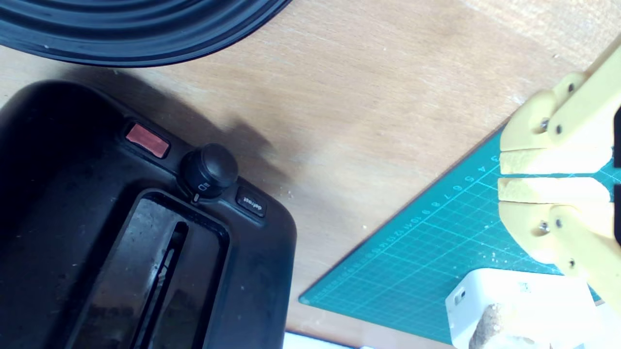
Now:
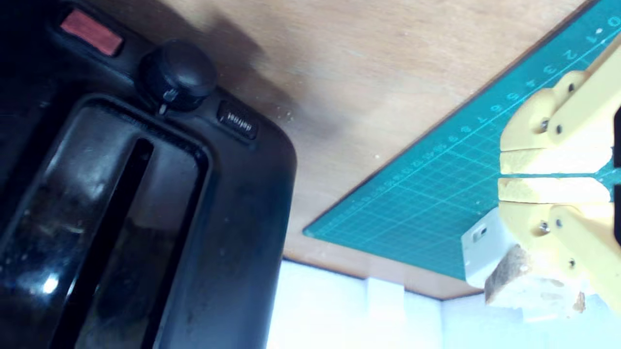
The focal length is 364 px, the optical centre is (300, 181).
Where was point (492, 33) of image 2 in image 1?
[447, 134]
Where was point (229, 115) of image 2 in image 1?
[244, 198]
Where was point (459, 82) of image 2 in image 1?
[427, 168]
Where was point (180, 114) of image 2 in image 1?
[208, 200]
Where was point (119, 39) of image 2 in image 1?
[167, 145]
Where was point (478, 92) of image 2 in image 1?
[442, 175]
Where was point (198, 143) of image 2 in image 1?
[221, 223]
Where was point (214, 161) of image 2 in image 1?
[233, 237]
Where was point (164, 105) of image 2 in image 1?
[197, 194]
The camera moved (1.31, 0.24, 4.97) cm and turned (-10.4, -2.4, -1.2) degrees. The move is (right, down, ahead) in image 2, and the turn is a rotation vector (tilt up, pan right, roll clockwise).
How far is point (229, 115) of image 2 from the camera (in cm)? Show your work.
In image 1: (244, 198)
Lens distortion: small
Without the rotation = (244, 198) rotated by (10.4, 2.4, 1.2) degrees = (260, 131)
Parallax in x = 260 - 229 = 31 px
Pixels from centre = 260 - 300 = -40 px
Depth = (focal length * move right - pixels from centre * move ahead) / parallax = (364 * 1.31 - (-40) * 4.97) / 31 = (476.84 - (-198.8)) / 31 = 675.64 / 31 = 21.8 cm
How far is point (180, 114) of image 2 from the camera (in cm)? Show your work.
In image 1: (208, 200)
Lens distortion: small
Without the rotation = (208, 200) rotated by (10.4, 2.4, 1.2) degrees = (224, 132)
Parallax in x = 224 - 180 = 44 px
Pixels from centre = 224 - 300 = -76 px
Depth = (focal length * move right - pixels from centre * move ahead) / parallax = (364 * 1.31 - (-76) * 4.97) / 44 = (476.84 - (-377.72)) / 44 = 854.56 / 44 = 19.4 cm
